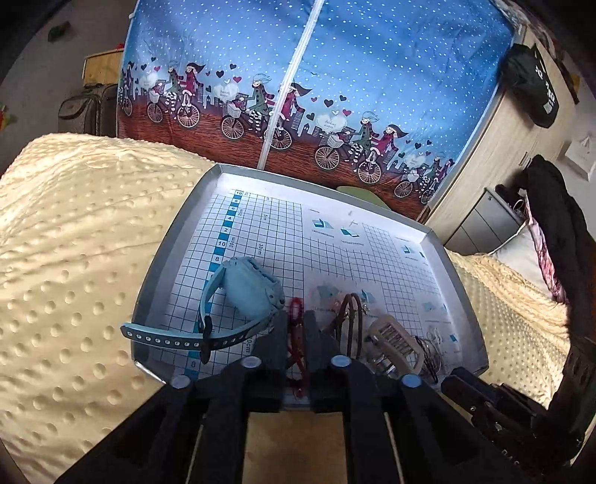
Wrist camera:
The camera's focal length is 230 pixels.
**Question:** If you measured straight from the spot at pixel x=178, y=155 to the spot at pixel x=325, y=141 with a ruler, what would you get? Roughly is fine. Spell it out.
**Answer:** Fifty-eight centimetres

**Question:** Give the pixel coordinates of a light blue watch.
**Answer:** x=246, y=294

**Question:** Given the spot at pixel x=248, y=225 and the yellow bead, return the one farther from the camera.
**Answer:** Yellow bead not visible

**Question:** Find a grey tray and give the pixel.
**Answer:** x=171, y=250

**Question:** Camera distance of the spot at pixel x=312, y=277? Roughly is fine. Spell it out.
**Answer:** Twenty-three centimetres

